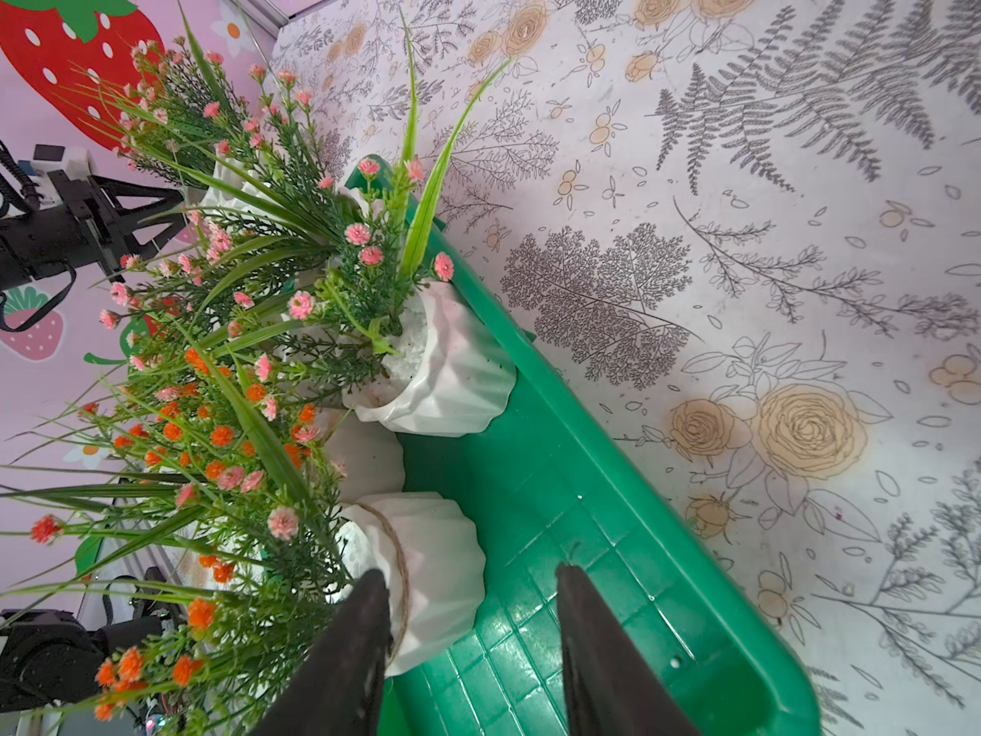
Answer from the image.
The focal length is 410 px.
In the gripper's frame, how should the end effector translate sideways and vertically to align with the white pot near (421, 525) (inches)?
1.1in left, 3.8in down.
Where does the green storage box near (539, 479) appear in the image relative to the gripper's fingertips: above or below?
Above.
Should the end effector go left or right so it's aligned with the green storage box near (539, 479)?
Right.
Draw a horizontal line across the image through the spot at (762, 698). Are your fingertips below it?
No.
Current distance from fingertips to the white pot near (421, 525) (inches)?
~5.8in.
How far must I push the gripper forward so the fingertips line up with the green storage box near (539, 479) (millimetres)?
~133mm.
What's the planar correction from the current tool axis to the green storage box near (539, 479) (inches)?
1.6in right, 3.3in down.
